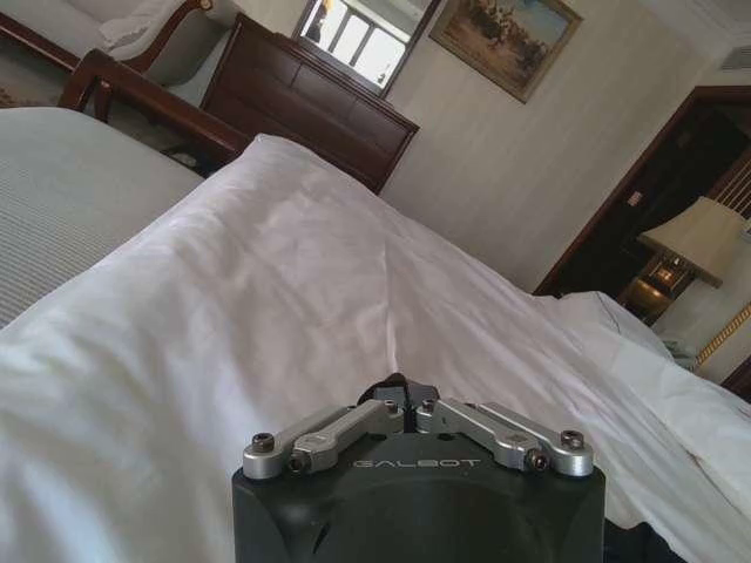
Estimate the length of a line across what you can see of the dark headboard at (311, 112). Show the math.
Actual size ≈ 113.5 cm
Edge pixels: (220, 59), (397, 162)
Apparent size = √((397 - 220)² + (162 - 59)²) = 205 px
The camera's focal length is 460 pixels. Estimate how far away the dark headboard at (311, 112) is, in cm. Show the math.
Distance = focal length × actual size / apparent size = 460 × 113.5 / 205 = 254.7 cm
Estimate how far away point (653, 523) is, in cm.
56.5
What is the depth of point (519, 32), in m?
2.982
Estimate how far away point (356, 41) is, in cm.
293.2
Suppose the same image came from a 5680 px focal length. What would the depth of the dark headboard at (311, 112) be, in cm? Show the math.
Distance = focal length × actual size / apparent size = 5680 × 113.5 / 205 = 3144.8 cm
